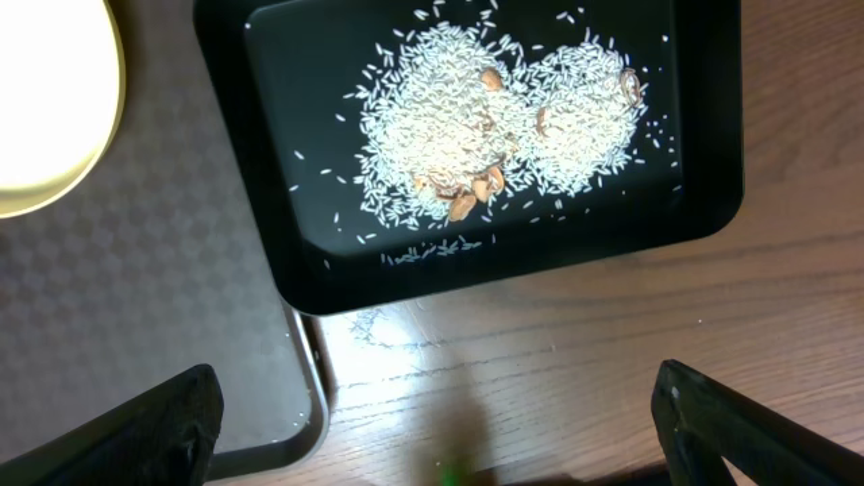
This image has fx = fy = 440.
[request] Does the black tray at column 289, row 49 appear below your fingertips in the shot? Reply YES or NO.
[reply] NO
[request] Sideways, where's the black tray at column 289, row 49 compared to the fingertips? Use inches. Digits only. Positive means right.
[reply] -3.2
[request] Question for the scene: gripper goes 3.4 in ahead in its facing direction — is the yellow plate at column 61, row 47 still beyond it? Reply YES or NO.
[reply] YES
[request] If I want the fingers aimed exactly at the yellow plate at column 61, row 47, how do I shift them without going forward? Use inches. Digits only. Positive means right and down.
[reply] [-8.2, -2.7]
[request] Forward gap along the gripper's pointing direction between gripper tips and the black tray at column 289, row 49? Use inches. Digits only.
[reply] 8.1
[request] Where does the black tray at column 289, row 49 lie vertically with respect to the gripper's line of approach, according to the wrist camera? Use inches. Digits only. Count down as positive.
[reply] -2.6
